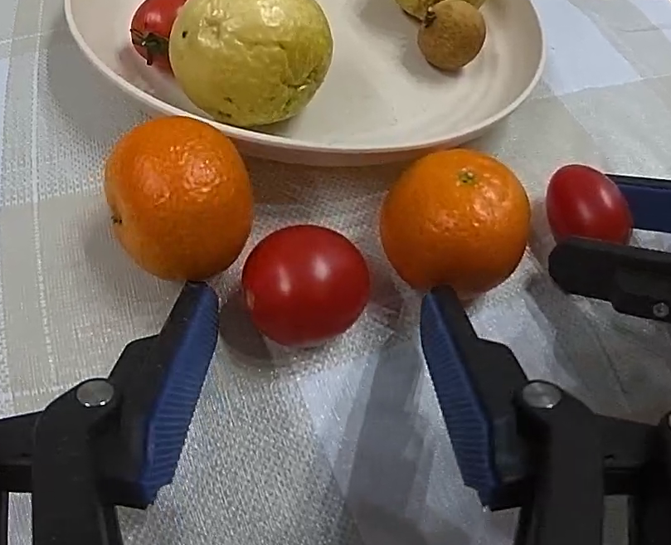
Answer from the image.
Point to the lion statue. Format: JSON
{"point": null}
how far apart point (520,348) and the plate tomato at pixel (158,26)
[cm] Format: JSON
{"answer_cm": 18.5}
